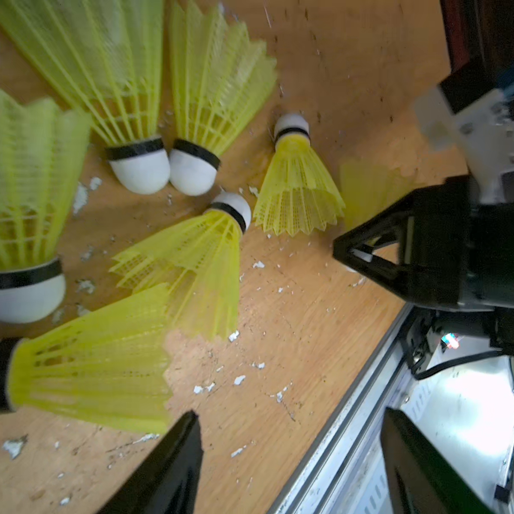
1. Relative to my gripper, is the aluminium rail at pixel 347,424 on the left or the right?
right
2. Quick check: fingertips to the aluminium rail at pixel 347,424, along the approach axis, how far?
12.2 cm
3. Given the wrist camera frame, should the end effector be moved up or down to point directly at the aluminium rail at pixel 347,424?
down
